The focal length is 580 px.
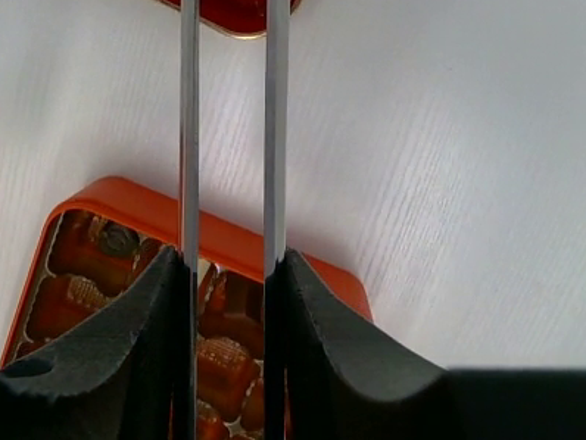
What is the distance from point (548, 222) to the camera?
339mm

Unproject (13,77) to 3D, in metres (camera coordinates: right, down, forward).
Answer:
(-0.162, -0.083, 0.317)

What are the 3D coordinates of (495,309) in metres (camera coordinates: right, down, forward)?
(0.119, 0.053, 0.356)

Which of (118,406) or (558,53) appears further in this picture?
(558,53)

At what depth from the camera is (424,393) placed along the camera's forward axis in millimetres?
41

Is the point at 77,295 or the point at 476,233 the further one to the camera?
the point at 476,233

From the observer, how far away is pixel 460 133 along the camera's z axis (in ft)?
1.066

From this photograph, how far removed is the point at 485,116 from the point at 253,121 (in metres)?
0.127

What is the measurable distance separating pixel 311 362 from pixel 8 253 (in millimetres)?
326

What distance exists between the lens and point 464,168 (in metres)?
0.331

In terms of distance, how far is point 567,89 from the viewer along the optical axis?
12.49 inches

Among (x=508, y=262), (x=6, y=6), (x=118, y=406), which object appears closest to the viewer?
(x=118, y=406)

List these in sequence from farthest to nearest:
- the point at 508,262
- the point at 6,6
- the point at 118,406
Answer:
the point at 508,262 > the point at 6,6 > the point at 118,406

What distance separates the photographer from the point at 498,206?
33.7 cm

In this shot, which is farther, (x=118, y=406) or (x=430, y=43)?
(x=430, y=43)

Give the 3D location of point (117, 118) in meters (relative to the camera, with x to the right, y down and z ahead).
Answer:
(-0.102, -0.059, 0.324)

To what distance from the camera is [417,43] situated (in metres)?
0.311

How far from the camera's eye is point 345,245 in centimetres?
34.5

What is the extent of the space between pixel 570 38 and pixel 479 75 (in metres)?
0.049

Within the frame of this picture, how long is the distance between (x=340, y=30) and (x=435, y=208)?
11.4 centimetres

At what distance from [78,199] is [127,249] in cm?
4.8

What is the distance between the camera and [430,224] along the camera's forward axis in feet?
1.117

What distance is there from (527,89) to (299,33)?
0.415 ft
